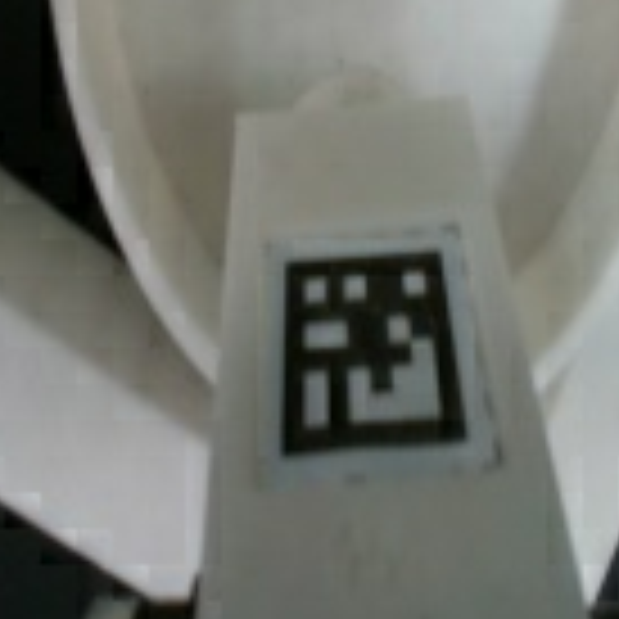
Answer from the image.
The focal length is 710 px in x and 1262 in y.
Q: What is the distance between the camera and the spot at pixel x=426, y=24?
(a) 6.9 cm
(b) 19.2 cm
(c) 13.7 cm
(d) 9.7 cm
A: c
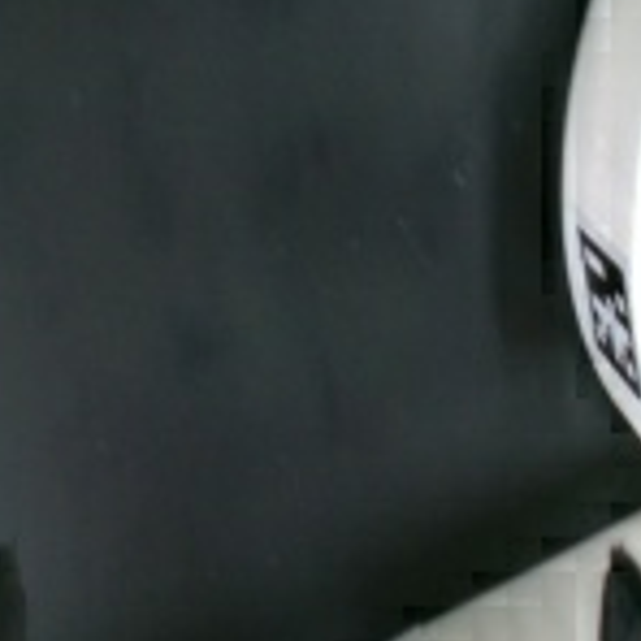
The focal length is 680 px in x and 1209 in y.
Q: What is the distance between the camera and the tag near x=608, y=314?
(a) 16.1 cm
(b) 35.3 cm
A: a
